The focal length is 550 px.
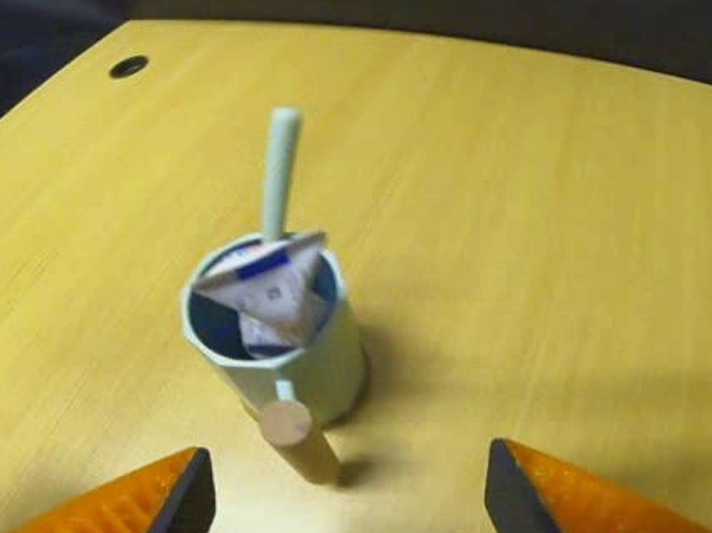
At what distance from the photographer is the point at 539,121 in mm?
451

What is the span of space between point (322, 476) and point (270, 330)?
0.346ft

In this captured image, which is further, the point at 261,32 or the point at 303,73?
the point at 261,32

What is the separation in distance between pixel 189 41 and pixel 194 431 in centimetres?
58.4

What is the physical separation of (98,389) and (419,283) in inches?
9.26

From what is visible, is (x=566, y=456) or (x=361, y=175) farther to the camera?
(x=361, y=175)

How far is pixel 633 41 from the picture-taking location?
456mm

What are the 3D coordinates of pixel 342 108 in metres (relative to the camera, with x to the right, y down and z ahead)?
(-0.012, -0.171, 0.500)

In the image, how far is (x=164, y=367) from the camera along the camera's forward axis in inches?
13.50

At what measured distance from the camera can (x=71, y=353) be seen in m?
0.35

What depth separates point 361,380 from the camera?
0.30m

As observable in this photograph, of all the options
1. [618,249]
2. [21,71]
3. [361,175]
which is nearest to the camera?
[618,249]

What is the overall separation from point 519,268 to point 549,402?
109 mm

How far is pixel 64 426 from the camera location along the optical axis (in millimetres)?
318

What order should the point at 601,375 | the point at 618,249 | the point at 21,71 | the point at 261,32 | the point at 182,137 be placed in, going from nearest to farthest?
1. the point at 601,375
2. the point at 618,249
3. the point at 182,137
4. the point at 261,32
5. the point at 21,71

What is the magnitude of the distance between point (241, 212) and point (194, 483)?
32.1 cm

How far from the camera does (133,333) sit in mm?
362

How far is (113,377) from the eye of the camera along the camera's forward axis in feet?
1.12

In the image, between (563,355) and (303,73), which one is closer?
(563,355)

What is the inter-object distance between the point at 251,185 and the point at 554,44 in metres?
0.35

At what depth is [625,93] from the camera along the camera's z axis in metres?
0.46

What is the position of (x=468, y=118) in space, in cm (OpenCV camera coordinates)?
(10.2, -15.0, 46.6)

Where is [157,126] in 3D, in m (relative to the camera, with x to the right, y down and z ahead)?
(-0.206, -0.162, 0.520)
